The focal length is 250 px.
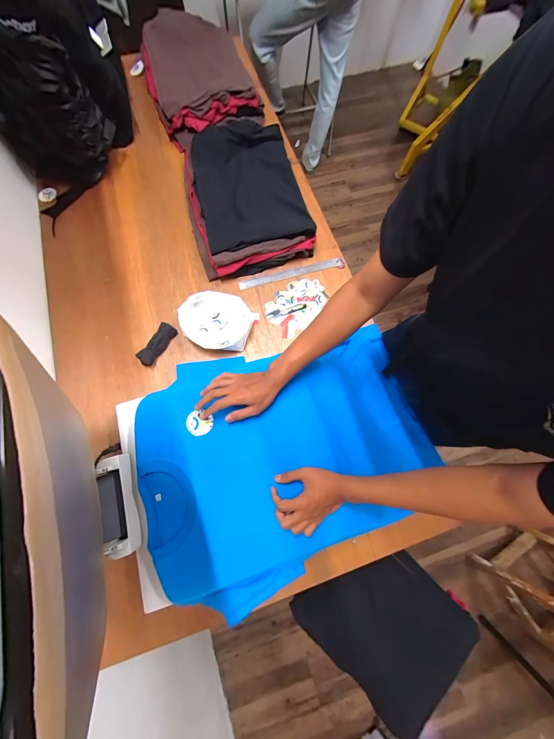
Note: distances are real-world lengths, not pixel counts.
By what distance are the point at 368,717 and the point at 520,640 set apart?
29.83 inches

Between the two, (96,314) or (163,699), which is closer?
(96,314)

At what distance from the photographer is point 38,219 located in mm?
819

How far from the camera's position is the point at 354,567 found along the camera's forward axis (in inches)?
22.17

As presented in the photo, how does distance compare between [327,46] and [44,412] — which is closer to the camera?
[44,412]

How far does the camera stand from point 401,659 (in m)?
0.675

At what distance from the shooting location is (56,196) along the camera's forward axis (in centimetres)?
82.0

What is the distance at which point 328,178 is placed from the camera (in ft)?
6.487

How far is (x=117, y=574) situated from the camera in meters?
0.550

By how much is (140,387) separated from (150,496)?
0.959 feet

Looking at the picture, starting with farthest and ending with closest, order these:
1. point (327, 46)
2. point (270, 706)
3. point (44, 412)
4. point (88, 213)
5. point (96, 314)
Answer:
point (327, 46)
point (270, 706)
point (88, 213)
point (96, 314)
point (44, 412)

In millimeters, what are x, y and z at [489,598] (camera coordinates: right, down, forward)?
(1012, 1090, 1179)

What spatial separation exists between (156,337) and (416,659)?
112.0 centimetres

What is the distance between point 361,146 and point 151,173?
2069 mm

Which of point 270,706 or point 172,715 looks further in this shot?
point 172,715

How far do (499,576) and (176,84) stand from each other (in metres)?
2.270

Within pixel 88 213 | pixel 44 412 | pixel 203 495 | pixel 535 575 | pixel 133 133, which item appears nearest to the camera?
pixel 44 412

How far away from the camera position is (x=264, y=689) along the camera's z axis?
44.61 inches

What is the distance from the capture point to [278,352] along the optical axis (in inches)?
28.08

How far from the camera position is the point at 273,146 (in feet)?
2.800

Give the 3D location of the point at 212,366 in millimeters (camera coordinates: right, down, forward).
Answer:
(-170, -7, 657)

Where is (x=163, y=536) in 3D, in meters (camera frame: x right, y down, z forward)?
(-0.222, 0.326, 0.482)

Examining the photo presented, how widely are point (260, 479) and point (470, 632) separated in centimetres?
77.9
